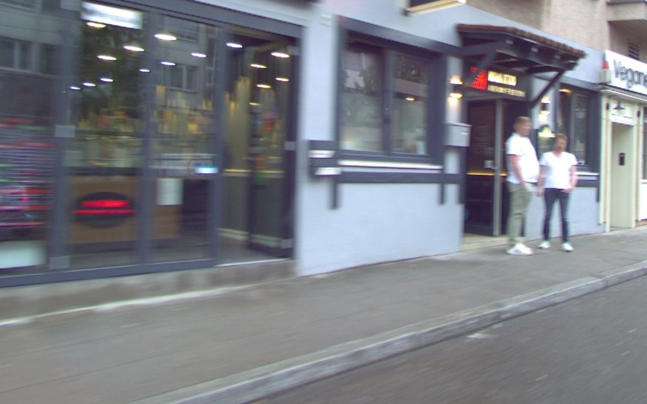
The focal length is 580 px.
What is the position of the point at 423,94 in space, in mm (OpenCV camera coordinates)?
(1384, -1439, 7920)

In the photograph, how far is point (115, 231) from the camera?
6.44 metres

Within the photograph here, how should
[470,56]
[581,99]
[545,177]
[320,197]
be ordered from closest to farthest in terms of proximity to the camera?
[320,197], [470,56], [545,177], [581,99]

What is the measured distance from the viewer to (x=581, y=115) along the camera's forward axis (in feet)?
36.3

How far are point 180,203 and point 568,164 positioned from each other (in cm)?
557

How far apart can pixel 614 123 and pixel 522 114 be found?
520 centimetres

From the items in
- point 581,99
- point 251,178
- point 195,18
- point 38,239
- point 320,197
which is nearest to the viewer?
point 38,239

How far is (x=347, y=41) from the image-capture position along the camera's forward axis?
6.90 meters

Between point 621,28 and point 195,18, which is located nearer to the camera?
point 195,18

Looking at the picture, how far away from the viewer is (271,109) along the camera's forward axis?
738 cm

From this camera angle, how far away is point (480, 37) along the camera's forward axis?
820 cm

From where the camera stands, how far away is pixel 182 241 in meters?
7.28

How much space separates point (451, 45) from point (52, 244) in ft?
17.9

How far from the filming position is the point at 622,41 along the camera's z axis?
1124 centimetres

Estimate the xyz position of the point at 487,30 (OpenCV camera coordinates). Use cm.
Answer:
(221, -223, 768)

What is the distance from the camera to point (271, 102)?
740 centimetres

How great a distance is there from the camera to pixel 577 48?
33.2ft

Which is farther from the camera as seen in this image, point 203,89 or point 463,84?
point 203,89

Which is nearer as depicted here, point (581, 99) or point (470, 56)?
point (470, 56)

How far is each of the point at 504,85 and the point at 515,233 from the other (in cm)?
225

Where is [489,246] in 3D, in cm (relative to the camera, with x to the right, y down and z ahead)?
(237, 61, 841)

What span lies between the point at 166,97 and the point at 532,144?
233 inches

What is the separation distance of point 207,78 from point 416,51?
3163 millimetres
